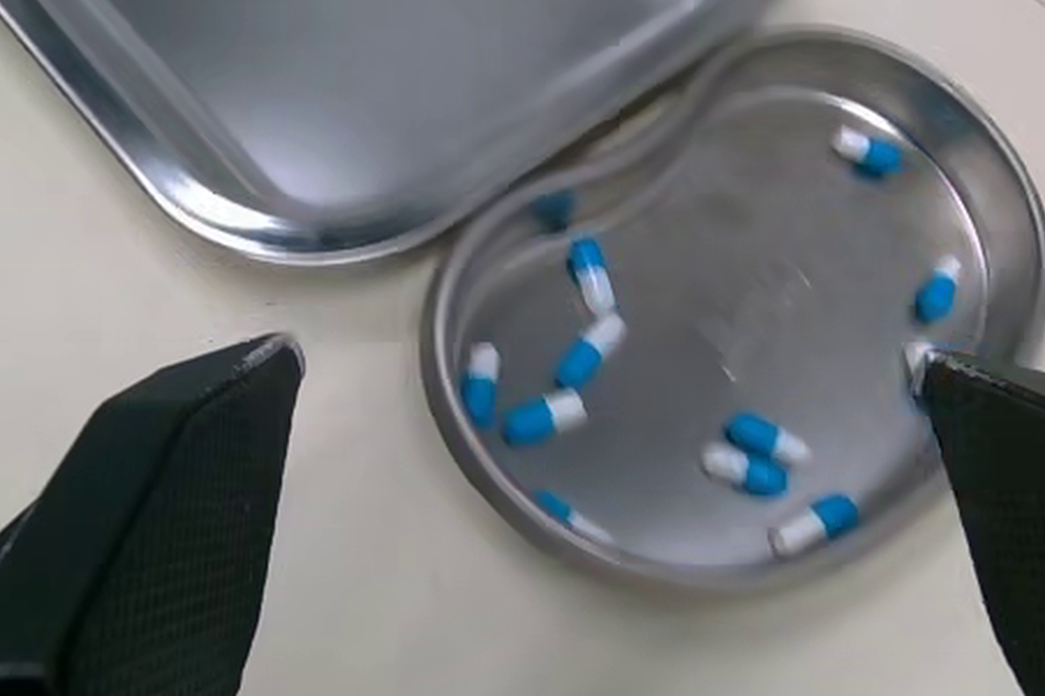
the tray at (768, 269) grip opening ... 11.0 centimeters
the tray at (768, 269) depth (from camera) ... 24.2 centimeters
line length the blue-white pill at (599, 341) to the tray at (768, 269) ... 5.3 centimeters
